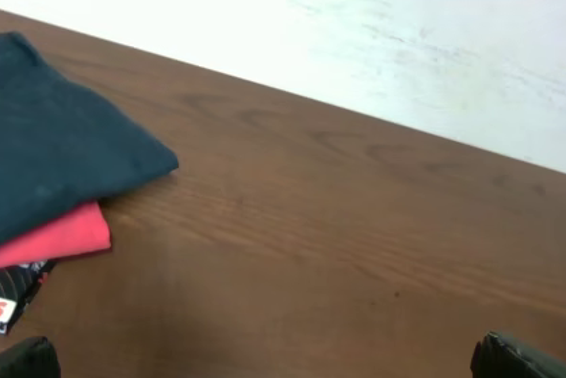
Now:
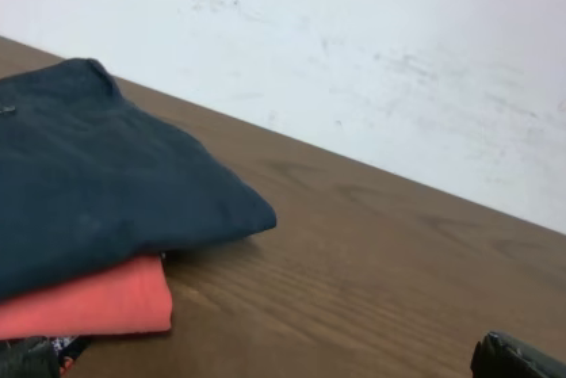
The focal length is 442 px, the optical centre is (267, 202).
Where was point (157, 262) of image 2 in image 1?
[95, 203]
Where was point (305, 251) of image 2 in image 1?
[210, 174]
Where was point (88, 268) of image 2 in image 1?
[47, 219]
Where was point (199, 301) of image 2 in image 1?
[130, 223]
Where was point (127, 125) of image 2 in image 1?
[55, 102]
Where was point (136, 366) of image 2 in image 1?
[90, 273]
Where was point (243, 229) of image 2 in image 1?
[152, 174]
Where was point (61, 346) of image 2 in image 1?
[39, 266]
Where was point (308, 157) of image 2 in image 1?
[216, 86]
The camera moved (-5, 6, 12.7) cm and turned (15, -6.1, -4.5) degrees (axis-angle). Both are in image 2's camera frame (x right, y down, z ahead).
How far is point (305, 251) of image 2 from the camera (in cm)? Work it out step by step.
In image 1: (210, 174)
Lens distortion: small
With the camera's turn undone = (210, 174) rotated by (-15, 6.1, 4.5) degrees = (255, 288)
Parallax in x = 255 − 305 = -50 px
Pixels from centre = 255 − 267 = -12 px
Depth = (focal length × move right − pixels from centre × move ahead) / parallax = (442 × (-5) − (-12) × 12.7) / (-50) = (-2210 − (-152.4)) / (-50) = -2057.6 / (-50) = 41.2 cm
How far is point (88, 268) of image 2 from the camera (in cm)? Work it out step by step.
In image 1: (47, 219)
Lens distortion: small
With the camera's turn undone = (47, 219) rotated by (-15, 6.1, 4.5) degrees = (91, 319)
Parallax in y = 319 − 268 = 51 px
Pixels from centre = 319 − 202 = 117 px
Depth = (focal length × move down − pixels from centre × move ahead) / parallax = (442 × 6 − 117 × 12.7) / 51 = (2652 − 1485.9) / 51 = 1166.1 / 51 = 22.9 cm
